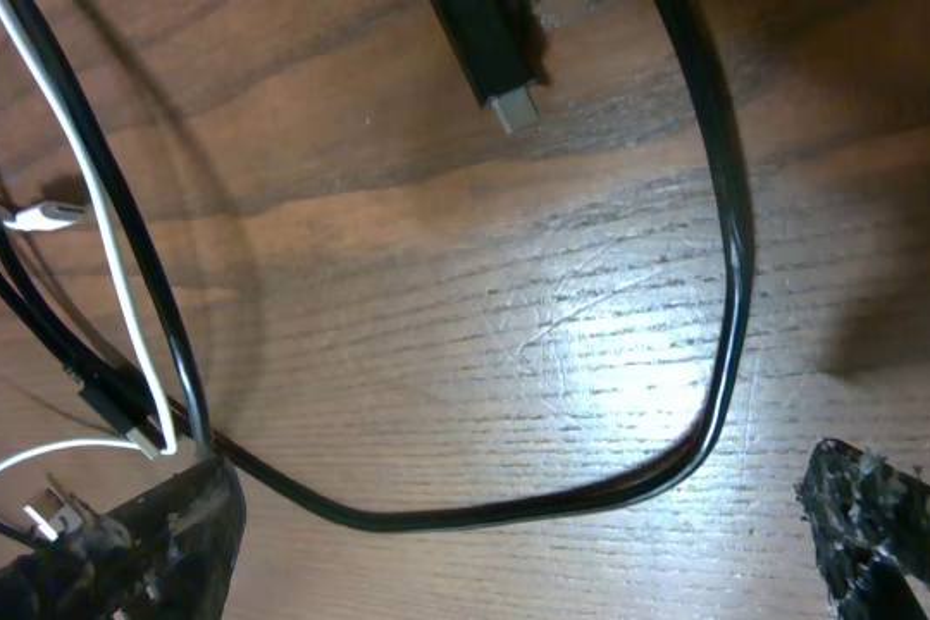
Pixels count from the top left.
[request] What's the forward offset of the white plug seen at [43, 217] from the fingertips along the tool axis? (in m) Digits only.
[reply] 0.089
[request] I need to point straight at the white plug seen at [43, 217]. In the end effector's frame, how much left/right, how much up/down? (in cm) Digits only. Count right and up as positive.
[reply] [-13.9, 2.7]
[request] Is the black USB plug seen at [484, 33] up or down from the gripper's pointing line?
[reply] up
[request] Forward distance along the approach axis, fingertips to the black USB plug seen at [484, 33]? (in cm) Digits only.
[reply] 4.1
